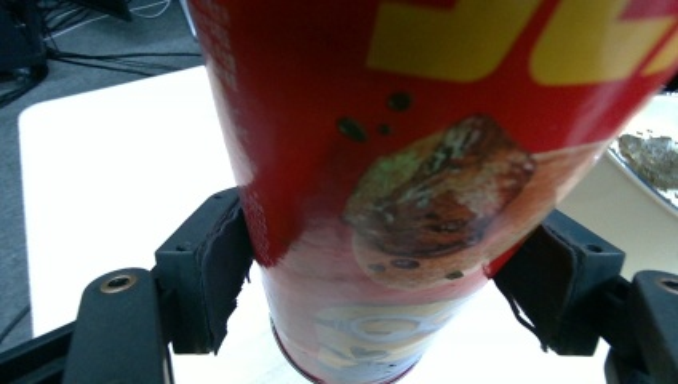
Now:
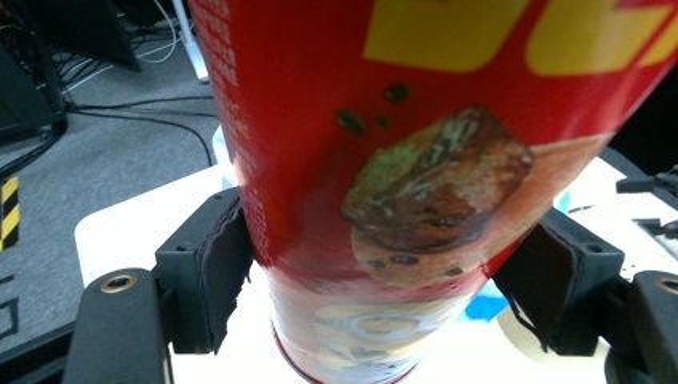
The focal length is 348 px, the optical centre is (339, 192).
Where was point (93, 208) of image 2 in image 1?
hidden
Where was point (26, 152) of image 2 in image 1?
[0, 95]
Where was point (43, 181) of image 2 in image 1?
[16, 126]
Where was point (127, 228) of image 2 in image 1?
[84, 117]
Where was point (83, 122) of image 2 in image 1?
[66, 70]
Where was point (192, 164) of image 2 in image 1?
hidden
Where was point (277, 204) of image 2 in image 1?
on the gripper
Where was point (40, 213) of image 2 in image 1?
[10, 158]
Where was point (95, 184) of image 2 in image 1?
hidden
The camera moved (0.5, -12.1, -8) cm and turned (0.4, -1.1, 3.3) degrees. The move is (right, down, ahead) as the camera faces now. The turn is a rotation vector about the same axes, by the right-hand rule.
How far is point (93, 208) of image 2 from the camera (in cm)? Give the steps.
Same point in image 1: hidden, so can't triangulate
Depth ≈ 127.4 cm
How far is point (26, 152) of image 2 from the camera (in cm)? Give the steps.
Same point in image 1: (0, 95)
Lens distortion: small
Without the rotation = (0, 95) rotated by (-0.4, 1.1, -3.3) degrees = (9, 118)
Disparity in y = 118 - 152 = -34 px
Pixels from centre = 118 - 192 = -74 px
Depth = (focal length · move down - pixels from centre · move ahead) / disparity = (348 · (-12.1) - (-74) · (-8)) / (-34) = (-4210.8 - 592) / (-34) = -4802.8 / (-34) = 141.3 cm
